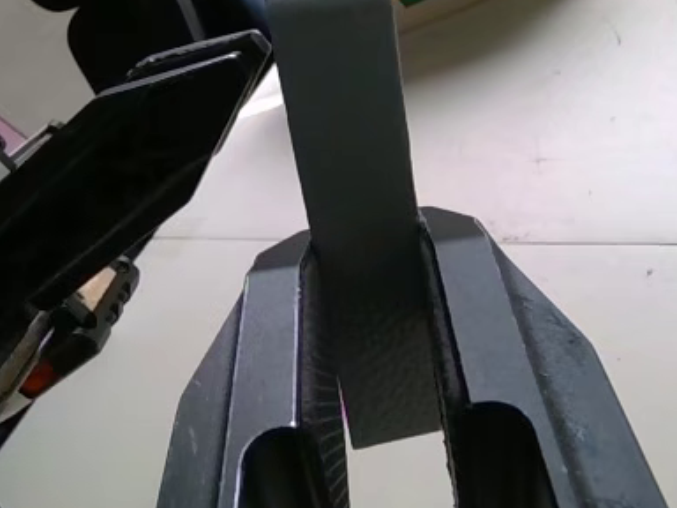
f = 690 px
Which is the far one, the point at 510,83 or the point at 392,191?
The point at 510,83
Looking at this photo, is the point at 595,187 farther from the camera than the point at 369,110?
Yep
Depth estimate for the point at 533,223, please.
33.1 cm
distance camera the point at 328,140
8.8 cm
